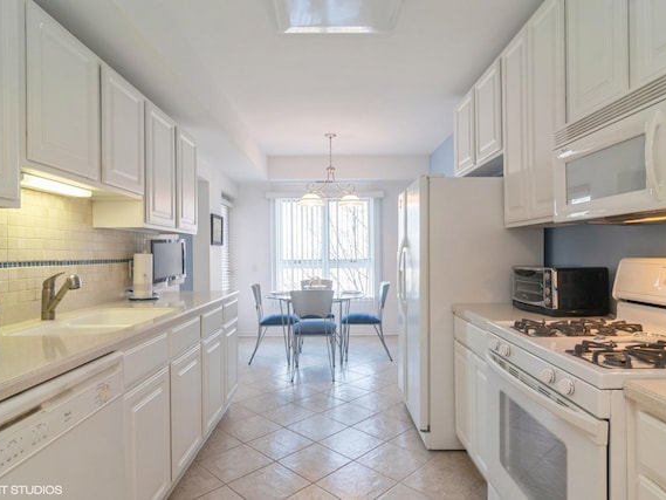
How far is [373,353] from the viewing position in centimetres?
472

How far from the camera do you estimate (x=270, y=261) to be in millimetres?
5726

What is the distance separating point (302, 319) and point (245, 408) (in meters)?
1.44

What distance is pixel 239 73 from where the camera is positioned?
2752 millimetres

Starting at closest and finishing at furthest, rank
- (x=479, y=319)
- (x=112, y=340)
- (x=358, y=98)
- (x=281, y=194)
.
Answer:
1. (x=112, y=340)
2. (x=479, y=319)
3. (x=358, y=98)
4. (x=281, y=194)

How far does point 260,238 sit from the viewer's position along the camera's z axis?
226 inches

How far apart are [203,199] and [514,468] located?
3.76 m

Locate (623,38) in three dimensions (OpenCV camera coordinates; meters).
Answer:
(0.98, -0.71, 1.30)

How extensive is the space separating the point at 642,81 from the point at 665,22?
160 millimetres

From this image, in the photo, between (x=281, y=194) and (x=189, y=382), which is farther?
(x=281, y=194)

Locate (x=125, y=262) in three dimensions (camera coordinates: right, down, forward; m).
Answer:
(-1.44, 0.09, 2.77)

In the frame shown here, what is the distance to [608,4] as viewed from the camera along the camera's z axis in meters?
1.38

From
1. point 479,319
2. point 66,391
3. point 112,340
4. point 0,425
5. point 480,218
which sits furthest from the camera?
point 480,218

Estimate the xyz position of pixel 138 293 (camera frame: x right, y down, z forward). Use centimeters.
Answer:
(-129, 29, 264)

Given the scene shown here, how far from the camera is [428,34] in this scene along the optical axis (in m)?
2.25

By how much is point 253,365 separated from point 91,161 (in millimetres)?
2919

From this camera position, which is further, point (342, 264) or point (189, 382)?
point (342, 264)

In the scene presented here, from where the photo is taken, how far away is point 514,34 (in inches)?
88.0

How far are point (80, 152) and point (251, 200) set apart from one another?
4.04 metres

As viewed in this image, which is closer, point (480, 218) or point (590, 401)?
point (590, 401)

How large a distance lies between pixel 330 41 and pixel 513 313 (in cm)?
184

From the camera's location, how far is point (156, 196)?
8.18 ft

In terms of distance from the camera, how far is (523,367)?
4.57 feet
